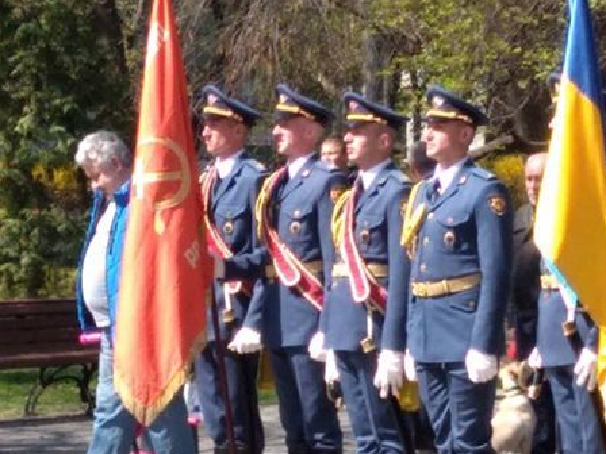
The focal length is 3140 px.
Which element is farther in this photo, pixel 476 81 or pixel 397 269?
pixel 476 81

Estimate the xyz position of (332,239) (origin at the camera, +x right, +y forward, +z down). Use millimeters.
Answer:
(128, 13762, 56)

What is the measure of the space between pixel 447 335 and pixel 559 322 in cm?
60

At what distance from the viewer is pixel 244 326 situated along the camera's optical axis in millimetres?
14202

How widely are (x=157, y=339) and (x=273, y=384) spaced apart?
1.88 meters

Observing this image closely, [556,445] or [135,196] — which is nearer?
[135,196]

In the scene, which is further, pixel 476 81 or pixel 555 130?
pixel 476 81

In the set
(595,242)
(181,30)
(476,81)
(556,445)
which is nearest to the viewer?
(595,242)

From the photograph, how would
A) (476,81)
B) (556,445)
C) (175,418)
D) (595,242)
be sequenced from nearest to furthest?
(595,242)
(175,418)
(556,445)
(476,81)

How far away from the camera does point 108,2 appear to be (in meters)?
31.9

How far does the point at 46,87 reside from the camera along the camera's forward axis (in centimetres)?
2714

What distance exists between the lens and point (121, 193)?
46.4 feet

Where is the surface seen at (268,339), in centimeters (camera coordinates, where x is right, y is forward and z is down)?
(-16, 1417, 51)

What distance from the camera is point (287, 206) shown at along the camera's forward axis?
14.1m

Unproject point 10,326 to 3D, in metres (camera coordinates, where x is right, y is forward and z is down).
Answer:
(-2.15, 23.01, 0.73)

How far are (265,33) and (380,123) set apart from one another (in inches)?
715

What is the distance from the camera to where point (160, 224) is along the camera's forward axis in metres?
13.0

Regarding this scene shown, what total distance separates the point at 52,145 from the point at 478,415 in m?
15.0

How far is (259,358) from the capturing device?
48.9 feet

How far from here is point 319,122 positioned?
14.2 metres

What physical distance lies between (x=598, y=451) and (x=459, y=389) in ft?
2.15

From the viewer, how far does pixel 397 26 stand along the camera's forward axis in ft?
96.0

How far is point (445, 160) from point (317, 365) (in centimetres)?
158
